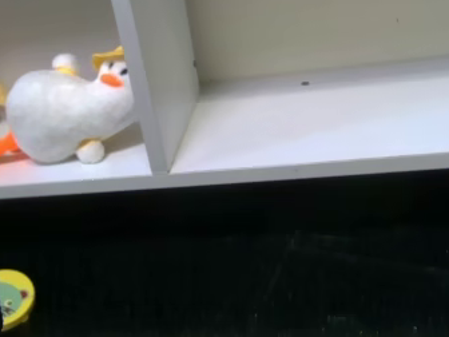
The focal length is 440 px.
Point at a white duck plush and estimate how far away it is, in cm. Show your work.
Pixel: (68, 111)
Opposite edges: (38, 71), (50, 161)
Size in the image = √((50 - 38)² + (161 - 71)²) = 91 px
True size ≈ 7.4 cm
Distance = focal length × true size / size in the image = 440 × 7.4 / 91 = 35.8 cm
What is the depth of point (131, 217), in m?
0.44
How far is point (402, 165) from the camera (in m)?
0.29
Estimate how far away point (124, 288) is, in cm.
35.2
